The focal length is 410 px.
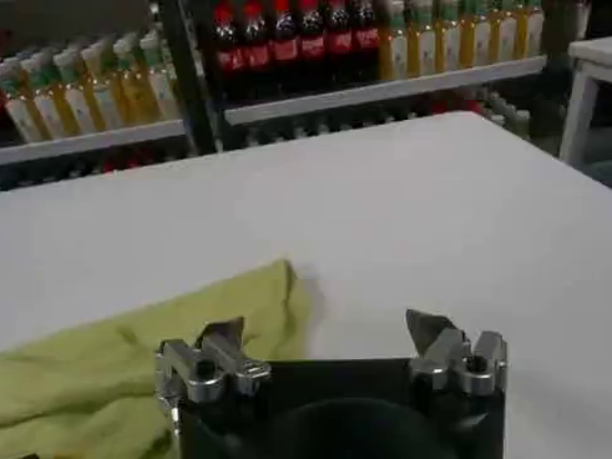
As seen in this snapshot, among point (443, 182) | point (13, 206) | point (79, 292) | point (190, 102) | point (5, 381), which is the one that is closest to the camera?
point (5, 381)

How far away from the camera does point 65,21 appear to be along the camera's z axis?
1243 mm

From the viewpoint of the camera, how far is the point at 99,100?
107.0 centimetres

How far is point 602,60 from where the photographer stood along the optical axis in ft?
2.895

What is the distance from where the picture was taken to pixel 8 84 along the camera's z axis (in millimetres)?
1036

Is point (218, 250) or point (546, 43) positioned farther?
point (546, 43)

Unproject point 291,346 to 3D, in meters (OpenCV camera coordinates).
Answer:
(-0.011, 0.085, 0.299)

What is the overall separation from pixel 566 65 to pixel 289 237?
103.9 centimetres

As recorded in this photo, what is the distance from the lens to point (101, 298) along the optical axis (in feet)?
1.232

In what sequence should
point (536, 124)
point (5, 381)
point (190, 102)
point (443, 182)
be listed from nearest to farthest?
point (5, 381) → point (443, 182) → point (190, 102) → point (536, 124)

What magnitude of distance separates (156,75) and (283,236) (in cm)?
82.9

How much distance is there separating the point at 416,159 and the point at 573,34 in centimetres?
79.0

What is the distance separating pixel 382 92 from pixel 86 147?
2.606 feet

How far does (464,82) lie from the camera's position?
1.117m

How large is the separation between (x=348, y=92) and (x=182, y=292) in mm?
860

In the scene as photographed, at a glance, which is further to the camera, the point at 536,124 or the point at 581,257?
the point at 536,124

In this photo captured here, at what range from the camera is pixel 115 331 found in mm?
335

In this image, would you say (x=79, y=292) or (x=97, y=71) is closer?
(x=79, y=292)

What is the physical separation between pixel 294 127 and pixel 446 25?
0.506 m

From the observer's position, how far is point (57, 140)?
1086 millimetres

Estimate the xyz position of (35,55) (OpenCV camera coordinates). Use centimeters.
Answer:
(-68.7, -44.1, 106.8)

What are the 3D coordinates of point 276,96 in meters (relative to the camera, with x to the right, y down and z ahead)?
(-0.079, -0.351, 1.104)

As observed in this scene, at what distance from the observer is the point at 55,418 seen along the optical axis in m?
0.270
